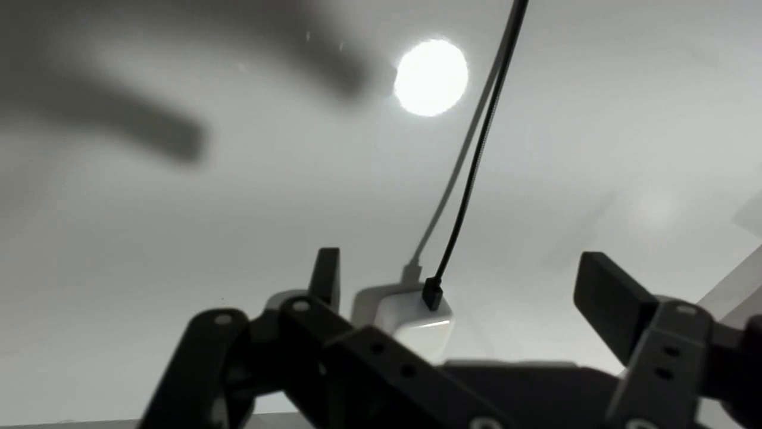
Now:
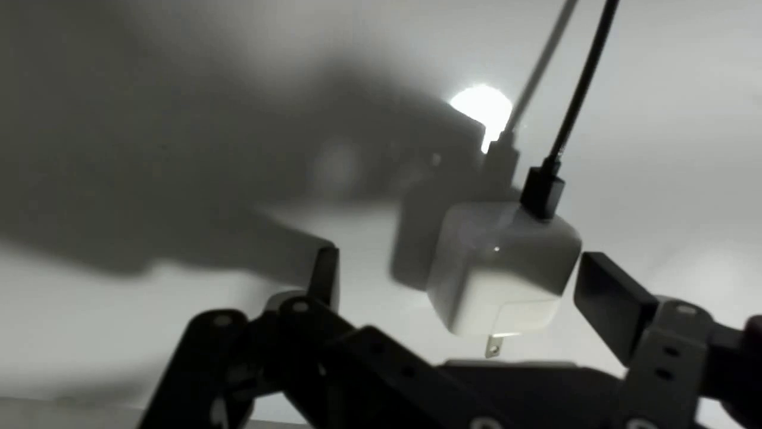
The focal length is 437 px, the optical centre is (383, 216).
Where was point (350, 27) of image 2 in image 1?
[320, 232]
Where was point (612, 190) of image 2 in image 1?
[483, 274]
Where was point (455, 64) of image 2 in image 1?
[380, 236]
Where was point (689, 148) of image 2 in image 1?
[529, 247]
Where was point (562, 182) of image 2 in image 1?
[441, 291]
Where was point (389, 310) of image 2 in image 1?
hidden
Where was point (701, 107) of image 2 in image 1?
[533, 228]
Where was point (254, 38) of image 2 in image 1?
[269, 245]
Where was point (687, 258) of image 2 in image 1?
[538, 299]
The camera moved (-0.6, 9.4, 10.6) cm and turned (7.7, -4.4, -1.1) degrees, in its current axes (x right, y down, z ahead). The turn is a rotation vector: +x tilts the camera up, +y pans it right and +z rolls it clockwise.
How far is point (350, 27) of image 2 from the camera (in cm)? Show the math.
Same point in image 1: (320, 232)
Lens distortion: small
Corrected for the turn = (320, 232) rotated by (-7.7, 4.4, 1.1) degrees = (352, 290)
Parallax in y = 290 - 27 = 263 px
Pixels from centre = 290 - 216 = 74 px
Depth = (focal length * move down - pixels from centre * move ahead) / parallax = (437 * 9.4 - 74 * 10.6) / 263 = (4107.8 - 784.4) / 263 = 3323.4 / 263 = 12.6 cm
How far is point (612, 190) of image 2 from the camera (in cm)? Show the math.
Same point in image 1: (483, 274)
Lens distortion: small
Corrected for the turn = (483, 274) rotated by (-7.7, 4.4, 1.1) degrees = (521, 340)
Parallax in y = 340 - 190 = 150 px
Pixels from centre = 340 - 216 = 124 px
Depth = (focal length * move down - pixels from centre * move ahead) / parallax = (437 * 9.4 - 124 * 10.6) / 150 = (4107.8 - 1314.4) / 150 = 2793.4 / 150 = 18.6 cm
